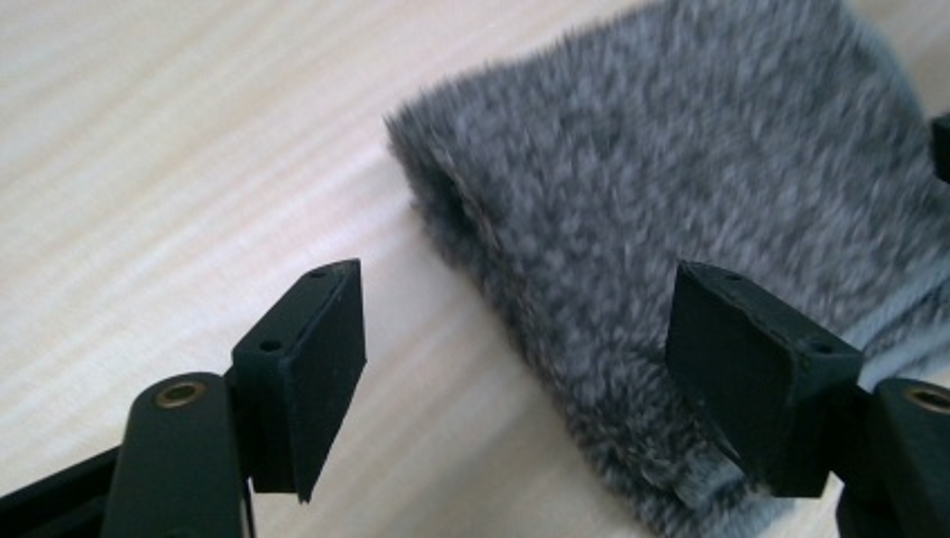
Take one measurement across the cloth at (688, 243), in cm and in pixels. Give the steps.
Physical size ≈ 14.2 cm
Edge pixels: (525, 360), (908, 87)
Apparent size = √((908 − 525)² + (360 − 87)²) = 470 px
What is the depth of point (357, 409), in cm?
13.2
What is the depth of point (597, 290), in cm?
12.6
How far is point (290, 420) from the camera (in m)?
0.069
